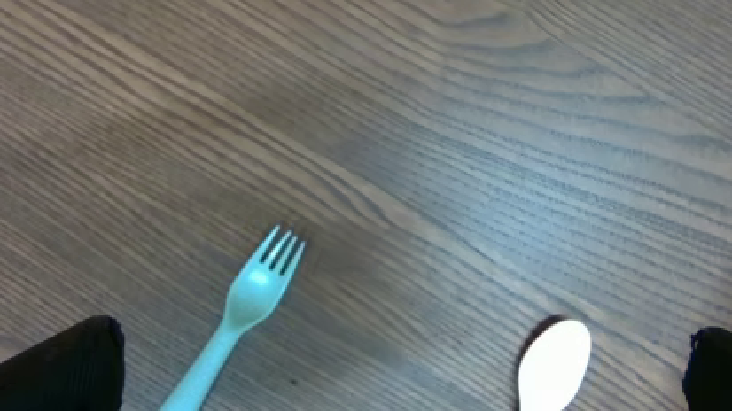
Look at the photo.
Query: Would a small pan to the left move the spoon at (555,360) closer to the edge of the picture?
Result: yes
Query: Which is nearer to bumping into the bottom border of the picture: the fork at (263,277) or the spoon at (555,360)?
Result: the spoon
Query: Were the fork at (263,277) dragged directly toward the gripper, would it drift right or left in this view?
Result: right
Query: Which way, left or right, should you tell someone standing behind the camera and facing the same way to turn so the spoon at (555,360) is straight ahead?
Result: right
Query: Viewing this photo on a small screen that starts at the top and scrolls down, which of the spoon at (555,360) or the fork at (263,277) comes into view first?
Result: the fork
